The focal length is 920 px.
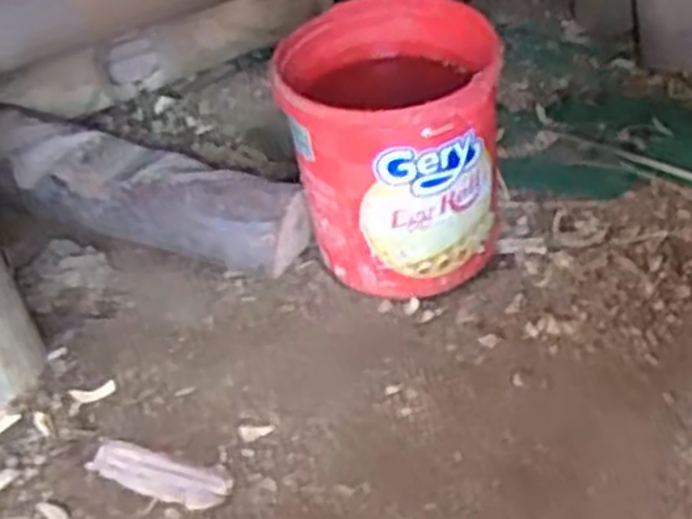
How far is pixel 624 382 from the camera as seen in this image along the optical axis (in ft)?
1.82

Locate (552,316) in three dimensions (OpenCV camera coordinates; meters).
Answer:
(0.137, 0.038, 0.603)

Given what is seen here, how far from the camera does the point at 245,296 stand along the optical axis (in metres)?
0.64

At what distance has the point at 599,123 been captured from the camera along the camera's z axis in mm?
723

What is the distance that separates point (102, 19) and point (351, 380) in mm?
263

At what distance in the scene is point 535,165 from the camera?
0.70 m

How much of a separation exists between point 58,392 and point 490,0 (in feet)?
1.82

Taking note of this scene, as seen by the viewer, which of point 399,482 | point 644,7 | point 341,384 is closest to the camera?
point 399,482

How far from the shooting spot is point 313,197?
0.60 meters

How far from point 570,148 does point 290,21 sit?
0.29m

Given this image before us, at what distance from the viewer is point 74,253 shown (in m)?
0.67

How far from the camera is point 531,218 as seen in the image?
0.67m

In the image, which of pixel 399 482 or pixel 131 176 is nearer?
pixel 399 482

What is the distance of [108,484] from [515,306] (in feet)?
0.89

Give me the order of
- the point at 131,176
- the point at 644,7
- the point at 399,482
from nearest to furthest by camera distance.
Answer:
the point at 399,482 → the point at 131,176 → the point at 644,7

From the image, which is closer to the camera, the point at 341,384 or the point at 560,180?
the point at 341,384

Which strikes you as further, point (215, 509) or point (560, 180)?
point (560, 180)

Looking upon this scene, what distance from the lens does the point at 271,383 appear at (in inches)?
22.99

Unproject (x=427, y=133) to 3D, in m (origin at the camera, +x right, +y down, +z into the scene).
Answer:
(0.048, -0.074, 0.529)

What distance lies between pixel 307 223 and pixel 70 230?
0.17 m

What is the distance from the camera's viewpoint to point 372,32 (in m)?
0.63

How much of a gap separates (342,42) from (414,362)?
222 millimetres

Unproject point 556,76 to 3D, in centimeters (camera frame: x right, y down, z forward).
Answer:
(19.0, -16.5, 80.6)
